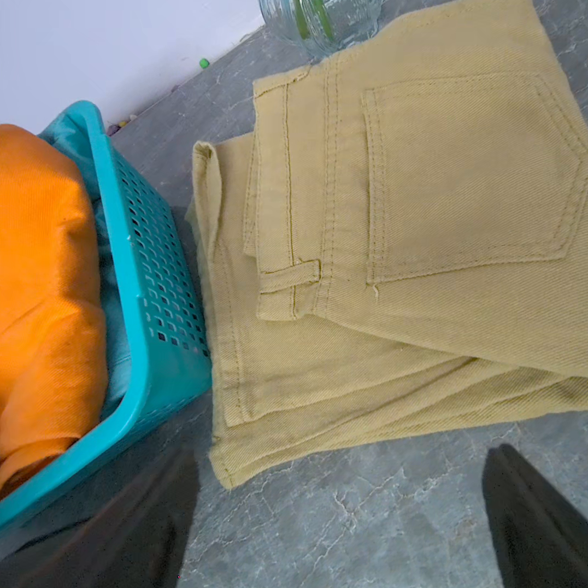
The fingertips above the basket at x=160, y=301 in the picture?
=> No.
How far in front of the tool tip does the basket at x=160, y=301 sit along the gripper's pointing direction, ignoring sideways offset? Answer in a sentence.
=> The along-axis distance from the fingertips to the basket at x=160, y=301 works out to 139 millimetres.
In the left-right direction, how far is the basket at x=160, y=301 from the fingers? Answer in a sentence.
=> The TCP must translate sideways to align with the basket at x=160, y=301, by 113 millimetres left.
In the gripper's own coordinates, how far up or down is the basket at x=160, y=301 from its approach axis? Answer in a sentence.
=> The up/down offset of the basket at x=160, y=301 from the tool axis, in gripper coordinates, is 38 millimetres down.
